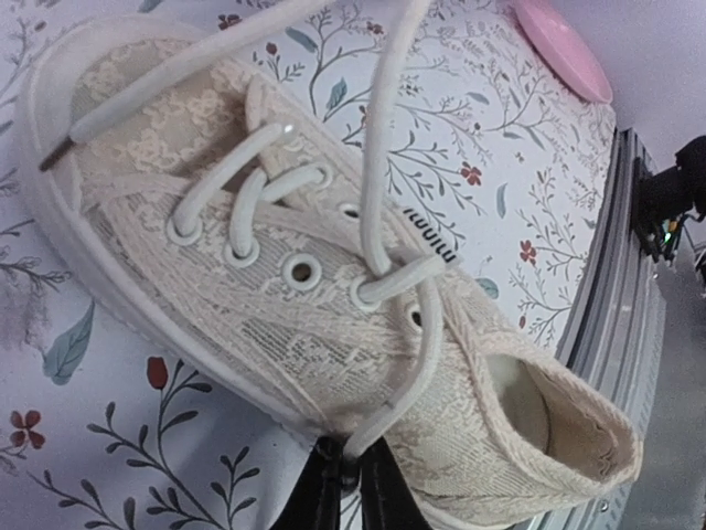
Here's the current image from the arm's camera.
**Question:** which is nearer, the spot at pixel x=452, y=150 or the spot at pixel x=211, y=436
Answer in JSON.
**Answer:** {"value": "spot at pixel x=211, y=436"}

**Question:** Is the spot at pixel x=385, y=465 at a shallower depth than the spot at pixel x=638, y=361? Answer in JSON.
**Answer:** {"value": true}

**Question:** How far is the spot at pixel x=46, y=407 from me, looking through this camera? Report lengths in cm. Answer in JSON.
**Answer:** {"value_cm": 9.1}

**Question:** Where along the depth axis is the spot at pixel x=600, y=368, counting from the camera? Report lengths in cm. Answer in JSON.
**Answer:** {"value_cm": 23.5}

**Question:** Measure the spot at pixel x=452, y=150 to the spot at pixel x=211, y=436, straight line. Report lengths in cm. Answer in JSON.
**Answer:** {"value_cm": 20.0}

